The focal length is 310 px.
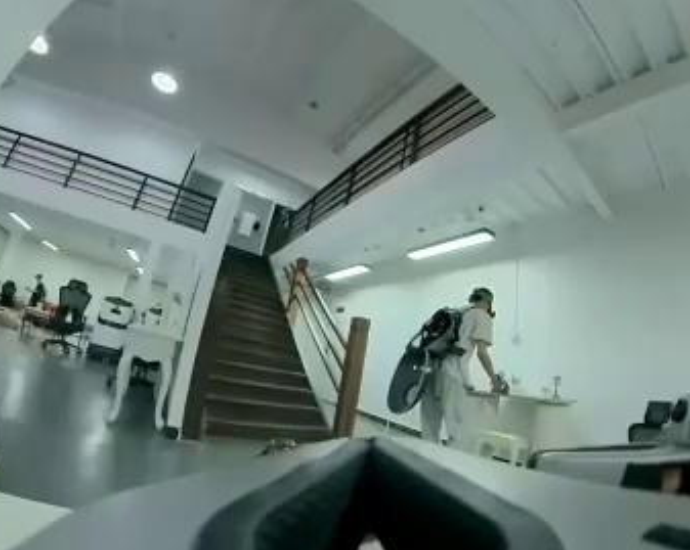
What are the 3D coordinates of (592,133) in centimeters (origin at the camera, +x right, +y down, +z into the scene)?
(174.8, -104.0, 171.8)

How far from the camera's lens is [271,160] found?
661.2 cm

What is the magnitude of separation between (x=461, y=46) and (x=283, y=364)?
3.405 meters

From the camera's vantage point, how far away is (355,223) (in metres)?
3.903

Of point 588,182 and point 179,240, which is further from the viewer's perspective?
point 179,240

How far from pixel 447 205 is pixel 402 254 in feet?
6.105

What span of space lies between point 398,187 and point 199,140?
5175mm

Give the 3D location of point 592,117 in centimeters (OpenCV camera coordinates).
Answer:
(148.7, -98.7, 144.0)

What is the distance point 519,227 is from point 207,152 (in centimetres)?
655.4

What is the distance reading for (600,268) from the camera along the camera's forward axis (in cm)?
222.7

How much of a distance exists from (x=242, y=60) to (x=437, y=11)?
17.237 ft

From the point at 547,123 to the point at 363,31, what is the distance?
4.146m

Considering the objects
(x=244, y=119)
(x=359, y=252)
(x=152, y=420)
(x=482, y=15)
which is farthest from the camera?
(x=244, y=119)

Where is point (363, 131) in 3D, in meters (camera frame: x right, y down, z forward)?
(0.372, -3.098, 6.319)

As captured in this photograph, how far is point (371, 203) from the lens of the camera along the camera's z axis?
140.25 inches

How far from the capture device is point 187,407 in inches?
81.55

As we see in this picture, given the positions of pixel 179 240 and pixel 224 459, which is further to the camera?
pixel 179 240

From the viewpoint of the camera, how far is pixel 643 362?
170.4cm

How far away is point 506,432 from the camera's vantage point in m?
2.312

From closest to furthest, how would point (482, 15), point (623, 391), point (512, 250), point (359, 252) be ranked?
point (482, 15) < point (623, 391) < point (512, 250) < point (359, 252)

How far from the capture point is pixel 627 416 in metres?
1.672

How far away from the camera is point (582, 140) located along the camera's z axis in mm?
1805

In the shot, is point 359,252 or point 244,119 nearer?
point 359,252
